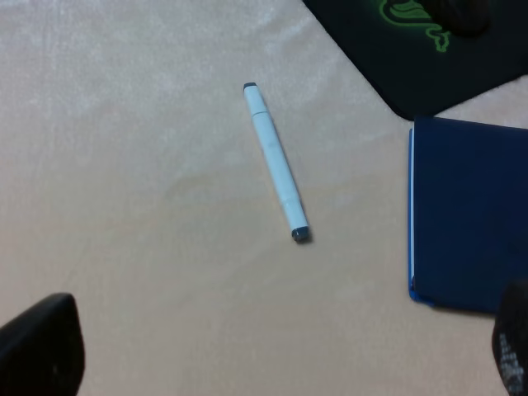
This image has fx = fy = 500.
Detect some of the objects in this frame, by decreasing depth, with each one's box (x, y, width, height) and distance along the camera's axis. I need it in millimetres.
- black mouse pad: [304, 0, 224, 120]; 475 mm
- white marker pen: [243, 82, 66, 161]; 388 mm
- dark blue notebook: [408, 118, 120, 195]; 374 mm

